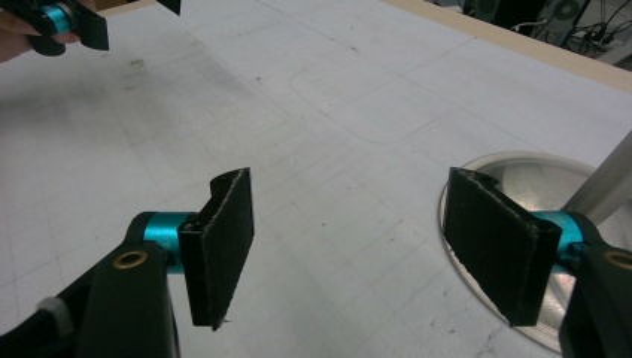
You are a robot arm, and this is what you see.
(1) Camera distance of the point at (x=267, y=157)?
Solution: Approximately 260 millimetres
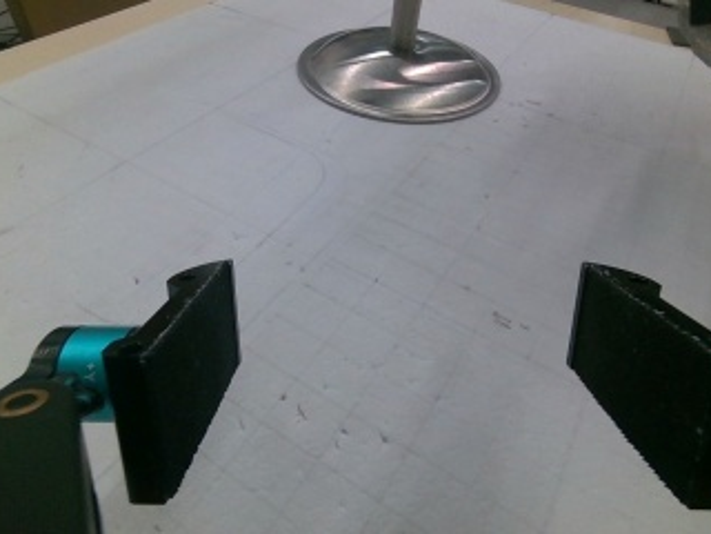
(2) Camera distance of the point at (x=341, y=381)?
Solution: Approximately 180 millimetres
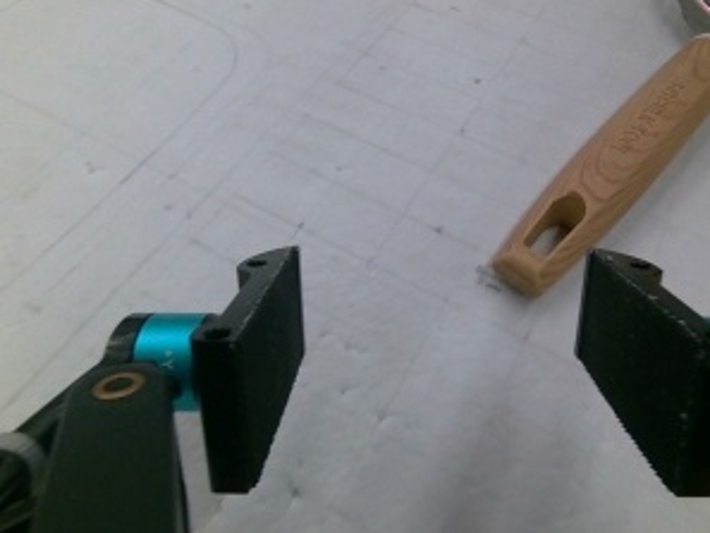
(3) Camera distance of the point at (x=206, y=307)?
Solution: Approximately 141 millimetres
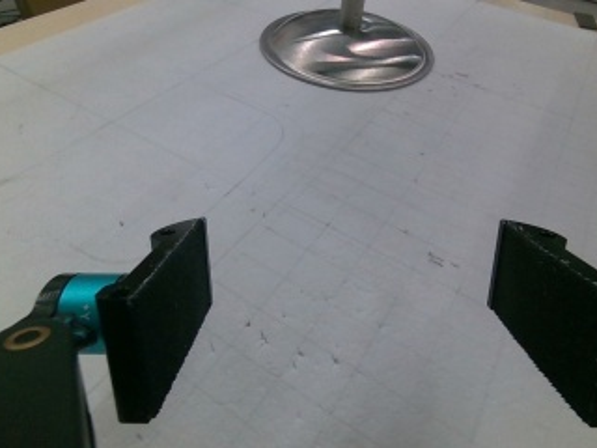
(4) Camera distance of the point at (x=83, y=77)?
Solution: Approximately 294 millimetres
